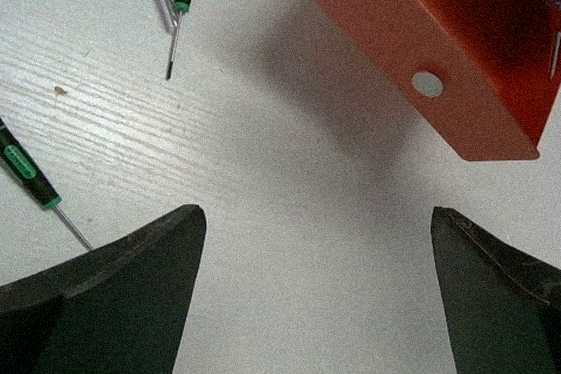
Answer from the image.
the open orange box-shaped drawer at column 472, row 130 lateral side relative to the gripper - Right
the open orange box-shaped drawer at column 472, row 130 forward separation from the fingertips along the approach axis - 6 inches
